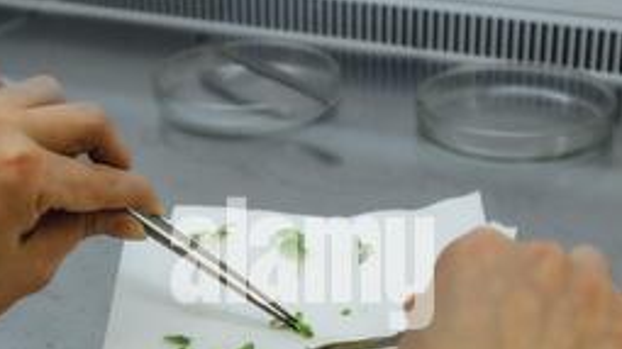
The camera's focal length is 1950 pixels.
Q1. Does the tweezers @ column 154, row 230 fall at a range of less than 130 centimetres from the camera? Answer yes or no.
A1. yes

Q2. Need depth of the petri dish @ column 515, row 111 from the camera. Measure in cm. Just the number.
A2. 97.3

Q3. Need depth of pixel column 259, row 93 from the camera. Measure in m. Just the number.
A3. 1.002

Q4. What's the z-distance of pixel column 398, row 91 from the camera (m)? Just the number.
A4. 1.012

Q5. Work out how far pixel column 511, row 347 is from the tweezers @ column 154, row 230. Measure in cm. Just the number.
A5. 18.5

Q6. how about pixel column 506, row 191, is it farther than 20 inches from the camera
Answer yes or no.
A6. yes

